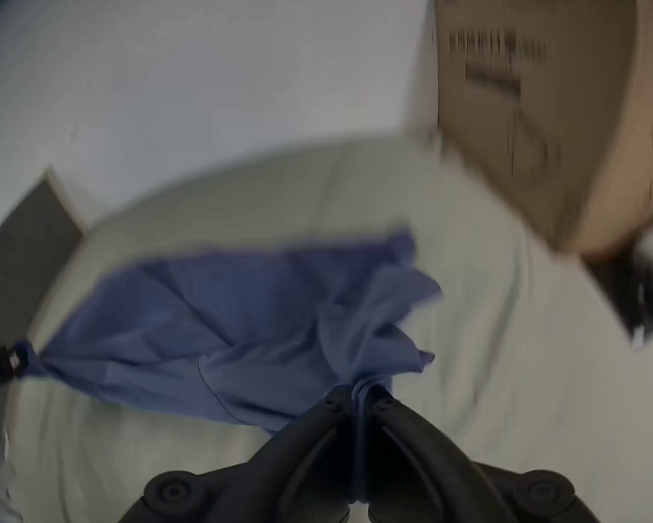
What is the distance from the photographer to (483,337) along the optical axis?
20.0 centimetres

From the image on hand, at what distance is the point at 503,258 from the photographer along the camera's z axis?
0.846 ft

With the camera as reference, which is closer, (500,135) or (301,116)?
(500,135)

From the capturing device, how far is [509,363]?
0.176m

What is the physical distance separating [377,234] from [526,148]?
0.296 meters

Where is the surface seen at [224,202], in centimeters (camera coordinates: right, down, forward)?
(-20.3, -11.9, 48.0)

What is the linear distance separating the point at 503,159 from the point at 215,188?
1.964 ft

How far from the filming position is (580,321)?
17.7cm

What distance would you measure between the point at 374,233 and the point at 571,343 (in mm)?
268

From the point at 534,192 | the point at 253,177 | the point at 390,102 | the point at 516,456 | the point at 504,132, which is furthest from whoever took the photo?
the point at 390,102

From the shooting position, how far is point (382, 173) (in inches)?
17.09

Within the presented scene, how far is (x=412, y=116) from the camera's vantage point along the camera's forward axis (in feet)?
2.251

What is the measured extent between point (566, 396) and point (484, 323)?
112 mm

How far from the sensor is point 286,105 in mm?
671

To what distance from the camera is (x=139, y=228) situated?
0.523 m

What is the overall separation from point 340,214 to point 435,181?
176mm

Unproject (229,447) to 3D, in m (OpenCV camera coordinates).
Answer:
(-0.089, 0.157, 0.175)

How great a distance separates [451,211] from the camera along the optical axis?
334 mm

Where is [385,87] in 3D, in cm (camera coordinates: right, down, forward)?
(15.4, -51.0, 62.8)

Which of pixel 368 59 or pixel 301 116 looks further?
pixel 301 116

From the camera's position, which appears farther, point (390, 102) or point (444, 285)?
point (390, 102)

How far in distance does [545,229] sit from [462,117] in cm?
38.8

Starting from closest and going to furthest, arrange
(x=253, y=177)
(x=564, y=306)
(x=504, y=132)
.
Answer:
1. (x=564, y=306)
2. (x=504, y=132)
3. (x=253, y=177)
